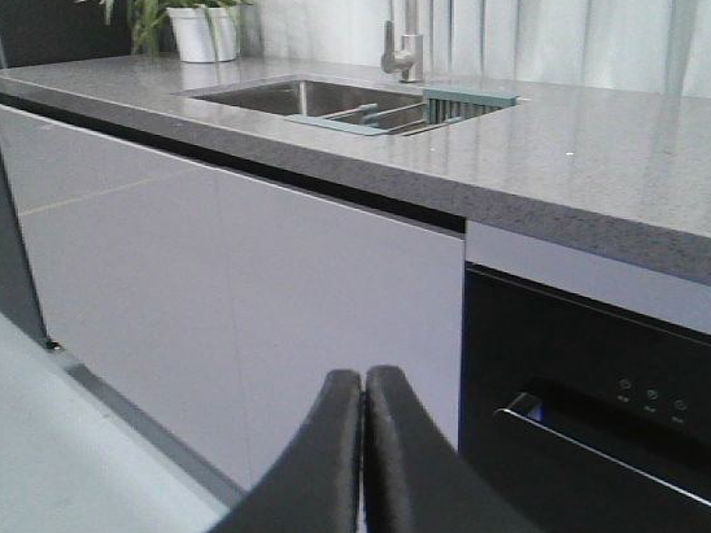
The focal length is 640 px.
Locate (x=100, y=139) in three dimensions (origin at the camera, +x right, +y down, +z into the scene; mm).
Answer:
(-480, -240, 1212)

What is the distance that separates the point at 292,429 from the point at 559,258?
0.611 metres

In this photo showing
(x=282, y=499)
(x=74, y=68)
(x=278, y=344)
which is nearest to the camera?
(x=282, y=499)

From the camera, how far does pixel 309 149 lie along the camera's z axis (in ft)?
2.679

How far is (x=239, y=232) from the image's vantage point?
0.987 meters

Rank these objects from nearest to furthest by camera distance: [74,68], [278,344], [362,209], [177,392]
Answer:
[362,209]
[278,344]
[177,392]
[74,68]

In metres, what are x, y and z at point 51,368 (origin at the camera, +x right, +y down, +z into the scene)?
(-0.864, 0.291, 1.852)

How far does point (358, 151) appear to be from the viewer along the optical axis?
0.790 meters

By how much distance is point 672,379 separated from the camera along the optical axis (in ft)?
1.911

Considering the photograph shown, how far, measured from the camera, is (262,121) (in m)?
0.970

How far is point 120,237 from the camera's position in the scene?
1293mm

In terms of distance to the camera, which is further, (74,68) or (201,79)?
(74,68)

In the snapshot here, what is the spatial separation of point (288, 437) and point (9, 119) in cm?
101.8

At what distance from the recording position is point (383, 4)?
1.437 metres

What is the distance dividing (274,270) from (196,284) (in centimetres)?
24.6

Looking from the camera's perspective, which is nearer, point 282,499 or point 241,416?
point 282,499

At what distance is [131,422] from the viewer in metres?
1.613

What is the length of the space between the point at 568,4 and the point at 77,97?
0.939 m

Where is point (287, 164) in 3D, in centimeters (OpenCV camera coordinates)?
(-9.2, -13.8, 85.5)

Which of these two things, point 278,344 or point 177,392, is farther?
point 177,392

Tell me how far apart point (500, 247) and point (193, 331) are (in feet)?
2.365

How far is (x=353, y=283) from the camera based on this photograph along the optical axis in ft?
2.756

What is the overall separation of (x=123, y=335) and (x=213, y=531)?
1.475m
